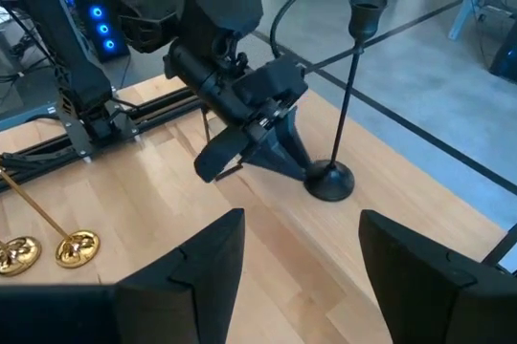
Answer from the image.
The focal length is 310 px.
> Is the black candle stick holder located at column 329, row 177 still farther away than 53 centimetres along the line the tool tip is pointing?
no
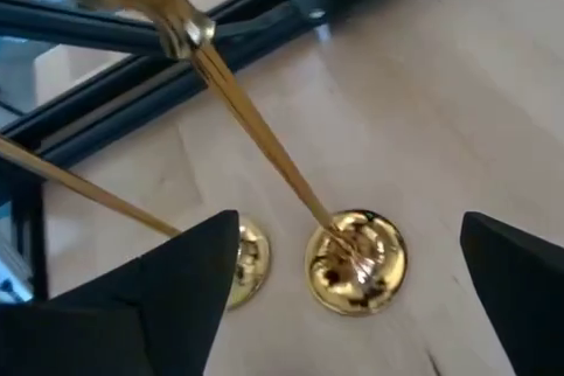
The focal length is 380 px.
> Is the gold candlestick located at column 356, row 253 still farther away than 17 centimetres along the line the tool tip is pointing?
no
